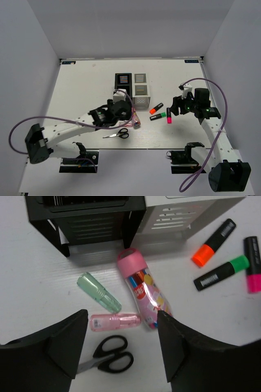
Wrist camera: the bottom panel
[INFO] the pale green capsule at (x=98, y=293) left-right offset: left 41 mm
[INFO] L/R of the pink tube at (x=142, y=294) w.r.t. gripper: right
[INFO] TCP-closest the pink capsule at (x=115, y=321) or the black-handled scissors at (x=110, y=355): the pink capsule
